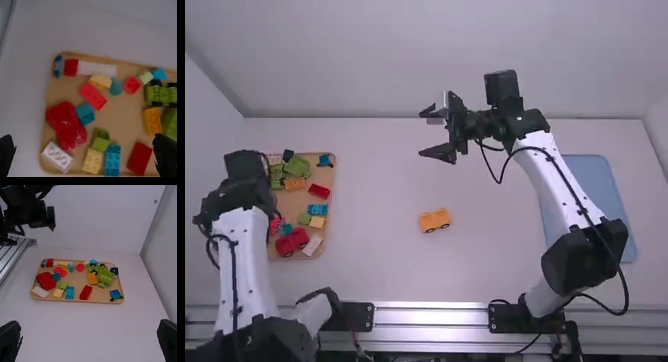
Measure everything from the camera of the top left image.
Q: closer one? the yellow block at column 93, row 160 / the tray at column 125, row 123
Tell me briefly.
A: The yellow block is closest.
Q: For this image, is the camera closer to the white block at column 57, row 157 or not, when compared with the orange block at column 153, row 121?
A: Yes.
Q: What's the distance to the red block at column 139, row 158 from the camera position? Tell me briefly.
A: Around 315mm.
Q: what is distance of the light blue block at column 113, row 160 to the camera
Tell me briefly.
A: It's about 304mm away.
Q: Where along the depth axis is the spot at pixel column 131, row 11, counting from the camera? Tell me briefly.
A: 401mm or so.
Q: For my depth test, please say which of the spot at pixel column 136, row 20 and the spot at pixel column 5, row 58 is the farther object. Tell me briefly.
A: My answer is the spot at pixel column 136, row 20.
